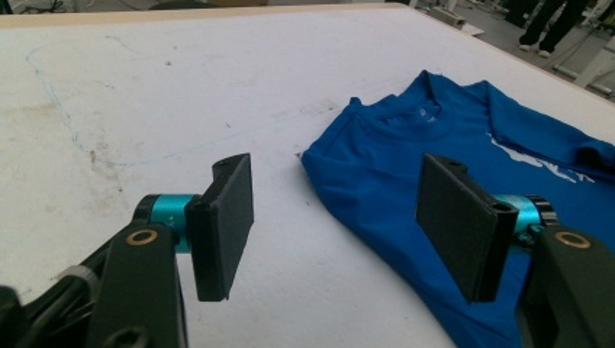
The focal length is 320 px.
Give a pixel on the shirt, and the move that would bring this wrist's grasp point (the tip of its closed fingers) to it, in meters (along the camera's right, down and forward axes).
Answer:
(435, 137), offset (0.103, -0.035, 0.165)

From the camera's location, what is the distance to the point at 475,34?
8.979 ft

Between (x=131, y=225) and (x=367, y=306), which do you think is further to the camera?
(x=367, y=306)

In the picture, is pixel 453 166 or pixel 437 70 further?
pixel 437 70

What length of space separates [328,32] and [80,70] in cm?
29.1

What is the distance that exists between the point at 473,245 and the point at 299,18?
433 millimetres

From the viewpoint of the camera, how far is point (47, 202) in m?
0.16

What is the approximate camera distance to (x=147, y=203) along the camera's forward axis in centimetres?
8.1

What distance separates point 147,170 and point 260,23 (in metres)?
0.28

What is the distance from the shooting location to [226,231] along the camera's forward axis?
8.0 cm

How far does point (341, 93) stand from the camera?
1.002 ft

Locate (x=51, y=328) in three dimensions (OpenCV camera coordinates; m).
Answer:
(-0.045, 0.027, 0.055)

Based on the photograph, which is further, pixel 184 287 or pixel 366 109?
pixel 366 109

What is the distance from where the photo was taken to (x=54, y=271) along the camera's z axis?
0.14 metres

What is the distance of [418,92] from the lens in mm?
335

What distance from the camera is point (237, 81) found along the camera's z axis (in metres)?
0.28

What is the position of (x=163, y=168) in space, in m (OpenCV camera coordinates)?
(-0.088, -0.003, 0.191)

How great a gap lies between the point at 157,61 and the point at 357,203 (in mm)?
221
